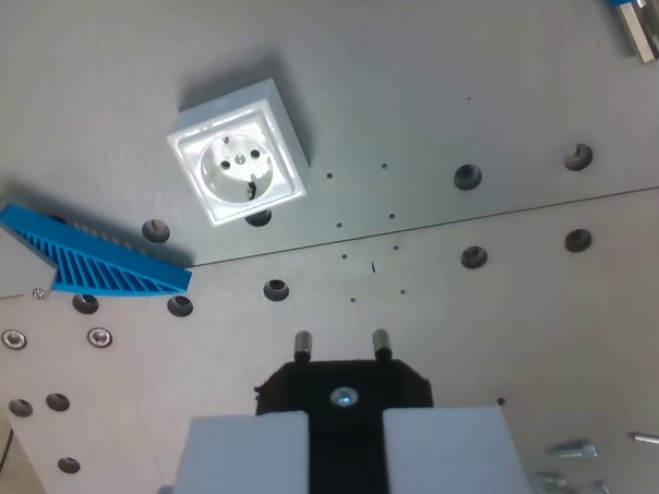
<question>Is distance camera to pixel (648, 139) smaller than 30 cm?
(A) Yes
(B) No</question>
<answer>B</answer>
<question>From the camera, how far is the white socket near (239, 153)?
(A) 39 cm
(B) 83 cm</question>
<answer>A</answer>
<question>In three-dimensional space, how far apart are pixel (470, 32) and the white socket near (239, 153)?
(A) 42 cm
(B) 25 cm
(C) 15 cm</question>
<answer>C</answer>
